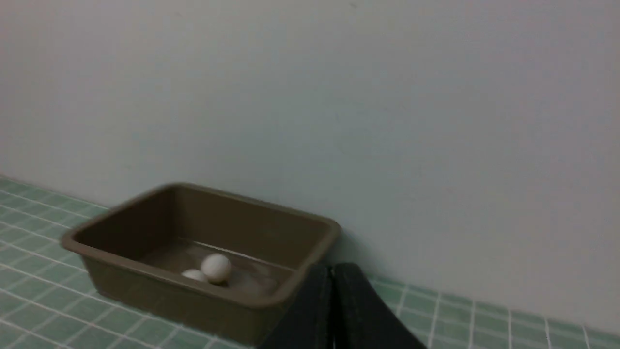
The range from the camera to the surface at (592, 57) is 37.1 cm.
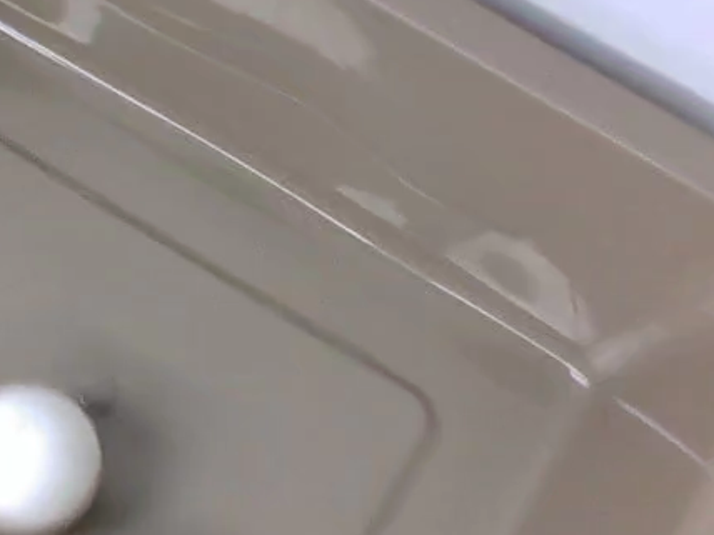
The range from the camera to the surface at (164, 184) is 41.3 cm.
